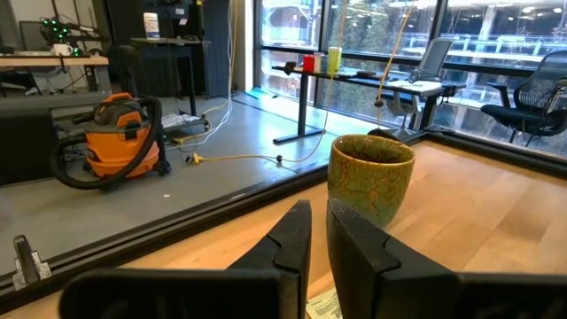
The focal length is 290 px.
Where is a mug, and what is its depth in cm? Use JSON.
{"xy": [370, 175], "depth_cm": 31.7}
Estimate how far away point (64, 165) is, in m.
2.197
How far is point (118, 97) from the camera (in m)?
2.224
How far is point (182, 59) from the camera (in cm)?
350.6
